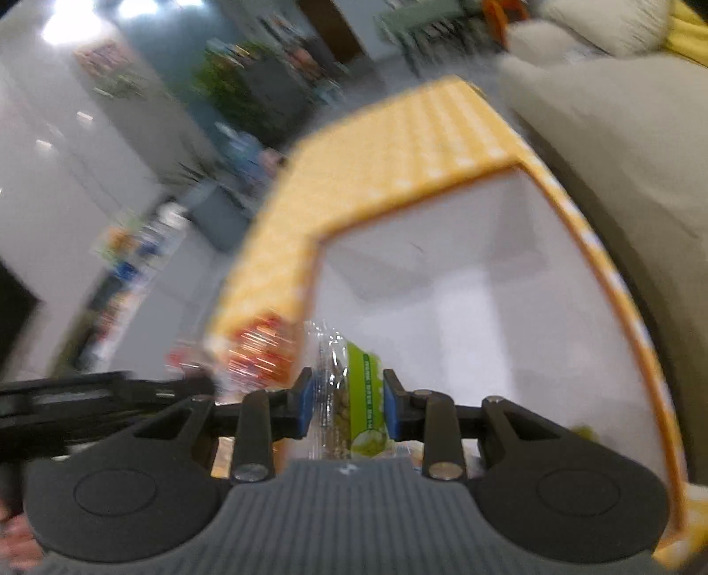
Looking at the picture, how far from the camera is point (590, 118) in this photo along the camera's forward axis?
0.452 m

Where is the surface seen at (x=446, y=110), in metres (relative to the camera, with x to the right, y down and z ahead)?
(0.227, -0.441, 0.669)

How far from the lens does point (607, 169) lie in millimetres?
434

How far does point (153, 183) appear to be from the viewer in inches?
70.47

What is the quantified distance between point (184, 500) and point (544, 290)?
1.030 ft

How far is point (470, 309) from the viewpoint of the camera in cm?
30.9

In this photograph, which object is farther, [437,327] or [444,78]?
[444,78]

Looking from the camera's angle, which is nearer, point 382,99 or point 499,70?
point 499,70

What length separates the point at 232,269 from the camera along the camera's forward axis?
66.18 inches

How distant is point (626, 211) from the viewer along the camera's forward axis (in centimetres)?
40.5

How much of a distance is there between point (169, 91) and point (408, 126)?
237.8 cm

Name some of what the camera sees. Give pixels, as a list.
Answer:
- green-labelled clear packet (361, 398)

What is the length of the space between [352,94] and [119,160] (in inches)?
106.30

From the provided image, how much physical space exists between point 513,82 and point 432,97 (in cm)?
31.2

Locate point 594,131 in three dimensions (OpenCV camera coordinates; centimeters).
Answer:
(47.0, -31.9, 44.7)

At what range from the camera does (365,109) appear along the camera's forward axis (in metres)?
2.605

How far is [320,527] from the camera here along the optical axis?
0.137ft

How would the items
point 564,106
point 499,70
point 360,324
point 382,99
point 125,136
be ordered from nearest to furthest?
point 360,324
point 564,106
point 499,70
point 125,136
point 382,99
